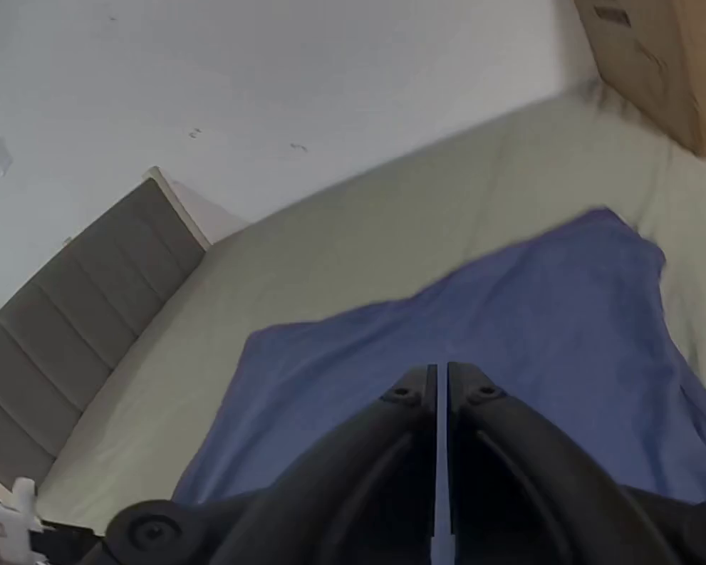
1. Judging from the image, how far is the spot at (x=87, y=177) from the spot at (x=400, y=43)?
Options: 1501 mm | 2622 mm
1501 mm
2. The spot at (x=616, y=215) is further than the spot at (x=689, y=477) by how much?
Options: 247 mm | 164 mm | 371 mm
247 mm
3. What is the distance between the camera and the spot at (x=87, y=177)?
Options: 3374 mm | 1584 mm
1584 mm
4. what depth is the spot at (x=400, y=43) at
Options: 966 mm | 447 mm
966 mm
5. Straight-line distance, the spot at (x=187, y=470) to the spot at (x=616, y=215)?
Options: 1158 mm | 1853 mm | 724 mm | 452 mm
724 mm
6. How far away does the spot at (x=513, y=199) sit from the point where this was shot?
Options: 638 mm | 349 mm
638 mm
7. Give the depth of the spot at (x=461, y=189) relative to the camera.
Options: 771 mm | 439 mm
771 mm
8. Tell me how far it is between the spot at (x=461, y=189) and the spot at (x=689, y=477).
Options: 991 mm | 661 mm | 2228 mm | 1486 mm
661 mm
